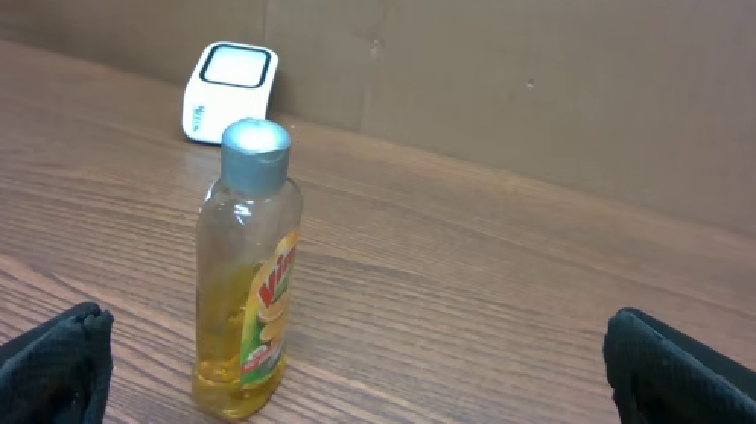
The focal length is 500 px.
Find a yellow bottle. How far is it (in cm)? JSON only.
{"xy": [254, 202], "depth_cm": 22.3}
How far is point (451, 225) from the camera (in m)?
0.490
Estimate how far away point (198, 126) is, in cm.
54.2
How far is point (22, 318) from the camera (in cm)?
30.6
